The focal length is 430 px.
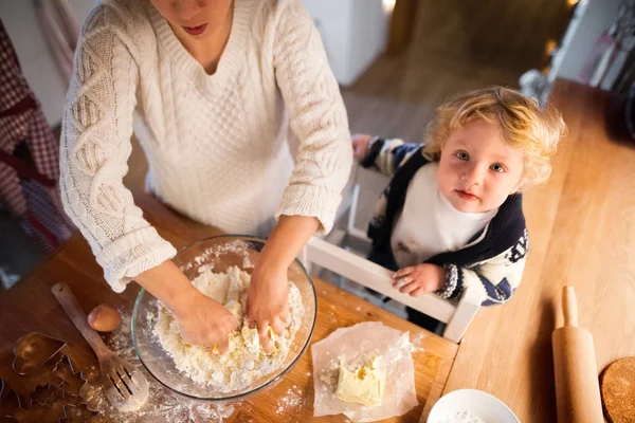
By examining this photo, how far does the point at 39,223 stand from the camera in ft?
4.46

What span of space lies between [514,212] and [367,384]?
0.44 m

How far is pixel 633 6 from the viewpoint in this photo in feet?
5.10

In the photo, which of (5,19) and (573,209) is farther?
(5,19)

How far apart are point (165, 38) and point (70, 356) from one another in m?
0.59

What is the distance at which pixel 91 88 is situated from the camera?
671 millimetres

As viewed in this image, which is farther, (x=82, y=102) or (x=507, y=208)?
(x=507, y=208)

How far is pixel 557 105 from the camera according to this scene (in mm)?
1284

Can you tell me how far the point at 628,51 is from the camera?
1.49 meters

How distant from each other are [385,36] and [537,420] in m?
2.64

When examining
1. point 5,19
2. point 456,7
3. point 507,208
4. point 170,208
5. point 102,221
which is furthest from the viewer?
point 456,7

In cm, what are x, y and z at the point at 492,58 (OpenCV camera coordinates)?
(113, -99, 275)

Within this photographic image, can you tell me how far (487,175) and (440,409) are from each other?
0.42 meters

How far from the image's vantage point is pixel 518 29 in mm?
2949

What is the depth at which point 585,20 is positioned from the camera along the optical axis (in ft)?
5.74

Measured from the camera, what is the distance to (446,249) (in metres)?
0.96

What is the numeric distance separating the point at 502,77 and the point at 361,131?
97 centimetres

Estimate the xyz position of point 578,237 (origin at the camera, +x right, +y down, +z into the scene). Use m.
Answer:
(0.61, 0.06, 0.99)

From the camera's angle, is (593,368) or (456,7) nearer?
(593,368)

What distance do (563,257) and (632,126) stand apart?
538 mm

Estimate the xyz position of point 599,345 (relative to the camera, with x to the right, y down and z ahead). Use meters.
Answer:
(0.55, 0.26, 0.83)

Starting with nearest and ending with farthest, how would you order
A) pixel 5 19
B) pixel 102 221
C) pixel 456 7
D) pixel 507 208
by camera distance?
pixel 102 221 → pixel 507 208 → pixel 5 19 → pixel 456 7

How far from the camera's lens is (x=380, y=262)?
1124 millimetres
